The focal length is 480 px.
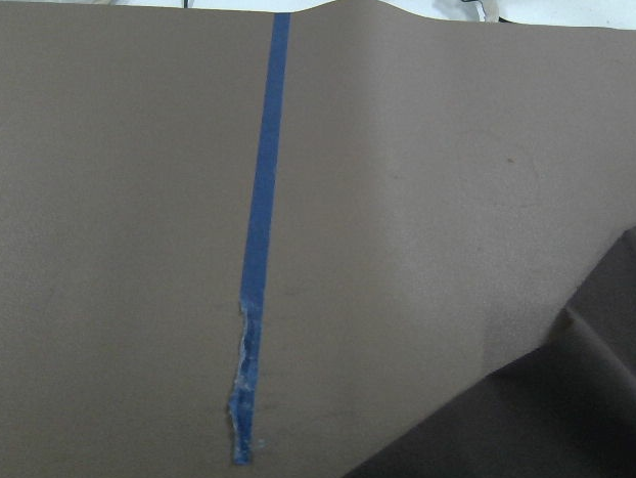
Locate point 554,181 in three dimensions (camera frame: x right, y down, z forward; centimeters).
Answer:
(11.6, -2.8, 23.2)

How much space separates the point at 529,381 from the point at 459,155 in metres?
0.11

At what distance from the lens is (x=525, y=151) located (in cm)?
24.2

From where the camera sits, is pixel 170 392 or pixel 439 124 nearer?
pixel 170 392

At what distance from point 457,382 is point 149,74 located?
22.3 centimetres

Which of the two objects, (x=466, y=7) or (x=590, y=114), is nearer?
(x=590, y=114)

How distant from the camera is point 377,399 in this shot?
17.3 cm

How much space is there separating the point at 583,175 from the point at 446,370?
128 mm

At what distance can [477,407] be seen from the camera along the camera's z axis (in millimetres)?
173

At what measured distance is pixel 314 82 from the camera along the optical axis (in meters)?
0.27

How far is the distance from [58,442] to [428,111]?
0.22 m

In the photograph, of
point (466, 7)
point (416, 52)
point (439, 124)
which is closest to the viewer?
point (439, 124)

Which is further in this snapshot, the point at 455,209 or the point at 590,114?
the point at 590,114

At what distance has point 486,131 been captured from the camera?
0.817 ft

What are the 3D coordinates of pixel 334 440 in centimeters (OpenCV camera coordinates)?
(0.6, 7.0, 16.5)

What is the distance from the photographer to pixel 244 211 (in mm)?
217

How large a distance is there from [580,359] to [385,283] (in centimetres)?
7.8

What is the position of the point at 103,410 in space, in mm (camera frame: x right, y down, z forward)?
(-76, 61, 168)

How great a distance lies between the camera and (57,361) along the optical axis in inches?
6.99

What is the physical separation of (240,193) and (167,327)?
70 mm

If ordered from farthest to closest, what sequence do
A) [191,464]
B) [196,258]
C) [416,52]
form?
[416,52]
[196,258]
[191,464]

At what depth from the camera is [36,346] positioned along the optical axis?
0.18 metres

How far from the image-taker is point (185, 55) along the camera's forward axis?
274mm
